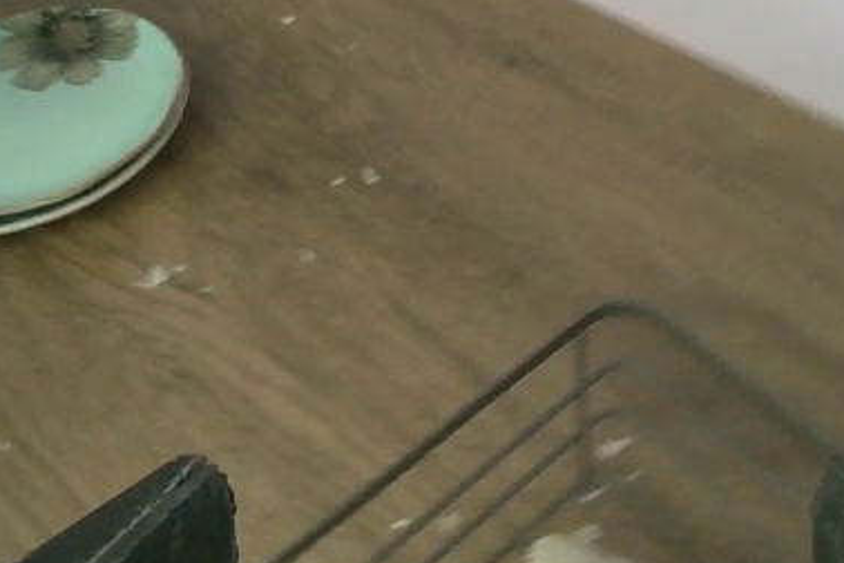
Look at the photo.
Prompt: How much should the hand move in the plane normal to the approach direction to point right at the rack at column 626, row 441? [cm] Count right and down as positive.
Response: [+5.2, +21.9]

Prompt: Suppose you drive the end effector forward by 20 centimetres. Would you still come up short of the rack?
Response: Yep.

